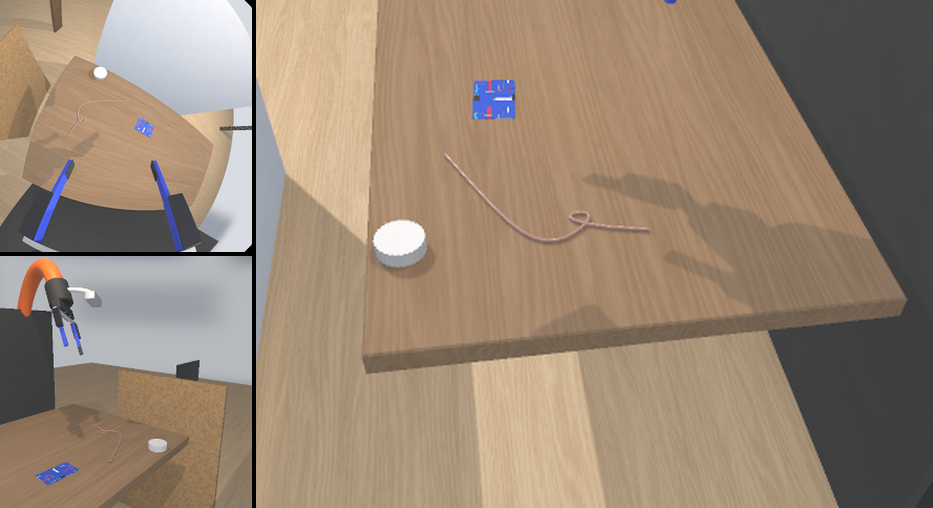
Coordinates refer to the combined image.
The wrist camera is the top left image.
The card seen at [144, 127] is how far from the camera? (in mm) 466 mm
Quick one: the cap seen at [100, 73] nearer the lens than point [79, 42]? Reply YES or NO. YES
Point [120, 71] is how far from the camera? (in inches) 35.9 in
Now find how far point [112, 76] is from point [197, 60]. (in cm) 51.9 cm
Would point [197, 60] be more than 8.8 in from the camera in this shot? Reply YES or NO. YES
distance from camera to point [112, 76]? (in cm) 42.0 cm
